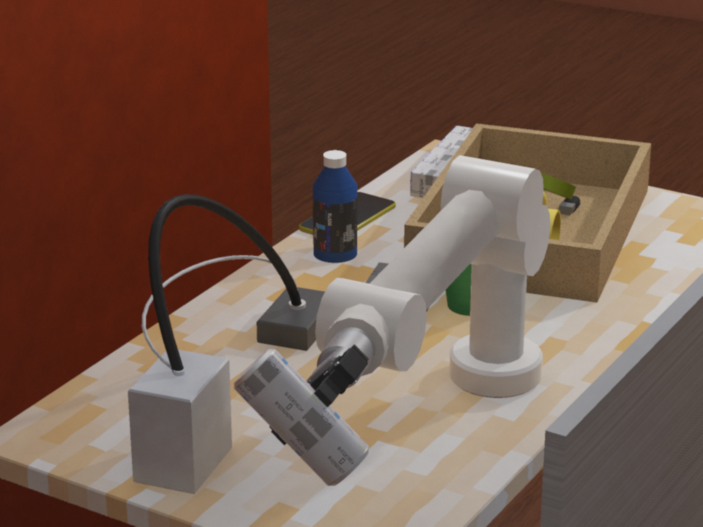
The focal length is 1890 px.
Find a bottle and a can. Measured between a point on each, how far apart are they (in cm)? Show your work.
Bottle: at (335, 211), depth ~ 251.0 cm
Can: at (301, 418), depth ~ 173.6 cm
Difference across the image ~ 21.3 cm
Depth difference = 251.0 - 173.6 = 77.4 cm
Straight-line distance = sqrt(difference across the image**2 + depth difference**2) = sqrt(21.3**2 + 77.4**2) = 80.3 cm
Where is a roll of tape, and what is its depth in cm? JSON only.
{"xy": [558, 187], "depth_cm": 264.1}
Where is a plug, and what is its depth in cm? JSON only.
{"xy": [569, 206], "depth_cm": 266.8}
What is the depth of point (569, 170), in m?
2.772
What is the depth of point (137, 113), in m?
2.792
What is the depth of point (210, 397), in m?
2.024
